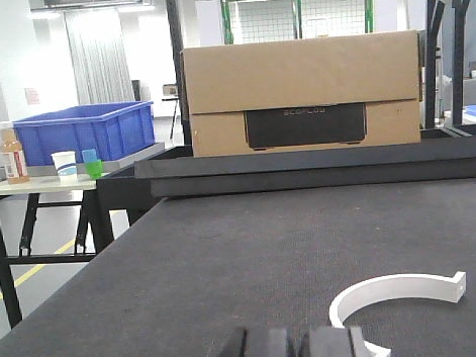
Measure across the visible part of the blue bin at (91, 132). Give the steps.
True size ~ 45.3 cm
Endpoints: (18, 139), (152, 128)
Apparent size = sqrt((152 - 18)**2 + (139 - 128)**2) = 134 px
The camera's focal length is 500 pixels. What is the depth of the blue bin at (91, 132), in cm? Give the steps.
Distance = focal length * true size / apparent size = 500 * 45.3 / 134 = 169.0 cm
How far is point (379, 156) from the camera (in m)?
0.98
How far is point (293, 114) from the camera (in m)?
0.99
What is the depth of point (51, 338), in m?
0.50
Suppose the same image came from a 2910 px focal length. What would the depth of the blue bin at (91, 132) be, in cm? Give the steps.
Distance = focal length * true size / apparent size = 2910 * 45.3 / 134 = 983.8 cm
